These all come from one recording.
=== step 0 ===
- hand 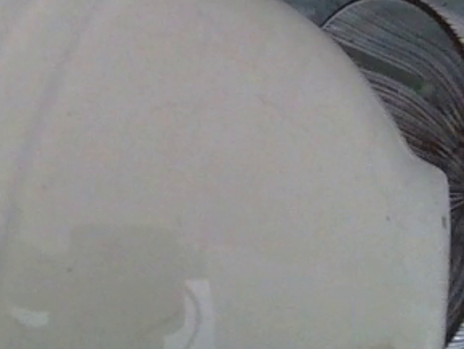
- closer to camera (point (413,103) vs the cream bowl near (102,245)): cream bowl near (102,245)
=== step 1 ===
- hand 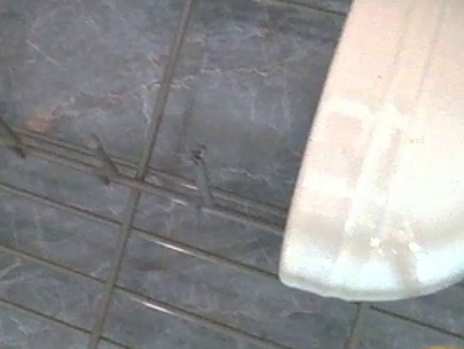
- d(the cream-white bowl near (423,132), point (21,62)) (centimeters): 23
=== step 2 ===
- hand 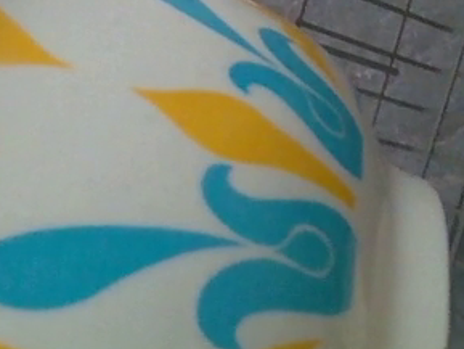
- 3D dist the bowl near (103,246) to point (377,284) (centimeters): 3
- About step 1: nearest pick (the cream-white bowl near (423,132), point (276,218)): cream-white bowl near (423,132)
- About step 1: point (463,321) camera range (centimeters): 31
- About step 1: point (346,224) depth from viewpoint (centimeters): 17
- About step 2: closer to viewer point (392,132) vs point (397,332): point (397,332)
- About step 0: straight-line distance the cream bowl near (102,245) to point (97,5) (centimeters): 3
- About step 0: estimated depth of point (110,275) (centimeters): 6
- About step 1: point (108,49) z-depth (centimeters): 32
